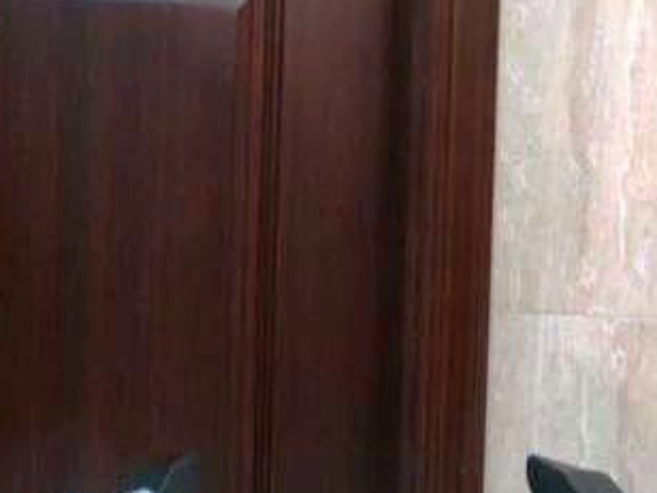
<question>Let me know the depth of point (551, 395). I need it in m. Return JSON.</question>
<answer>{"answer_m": 0.646}</answer>
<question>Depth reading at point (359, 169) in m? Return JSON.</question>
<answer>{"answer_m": 0.723}</answer>
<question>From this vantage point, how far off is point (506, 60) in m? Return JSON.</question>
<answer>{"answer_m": 0.638}</answer>
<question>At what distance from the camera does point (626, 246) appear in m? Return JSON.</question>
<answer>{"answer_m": 0.652}</answer>
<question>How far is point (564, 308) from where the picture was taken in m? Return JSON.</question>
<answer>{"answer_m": 0.646}</answer>
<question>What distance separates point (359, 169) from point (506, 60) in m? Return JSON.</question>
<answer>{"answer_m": 0.172}</answer>
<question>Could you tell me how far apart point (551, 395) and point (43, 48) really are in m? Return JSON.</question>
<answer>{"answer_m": 0.555}</answer>
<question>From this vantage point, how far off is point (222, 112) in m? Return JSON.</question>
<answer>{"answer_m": 0.709}</answer>
